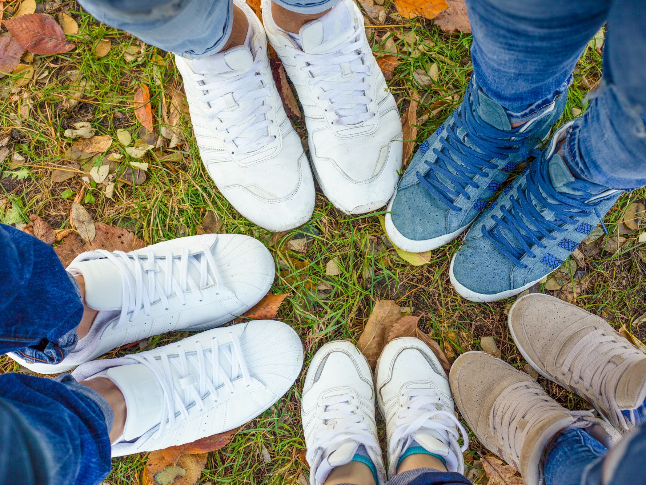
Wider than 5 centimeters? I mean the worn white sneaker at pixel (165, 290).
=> Yes.
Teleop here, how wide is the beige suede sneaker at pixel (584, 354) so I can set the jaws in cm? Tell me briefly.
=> About 8.1 centimeters.
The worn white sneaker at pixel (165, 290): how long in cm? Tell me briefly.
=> close to 30.7 centimeters
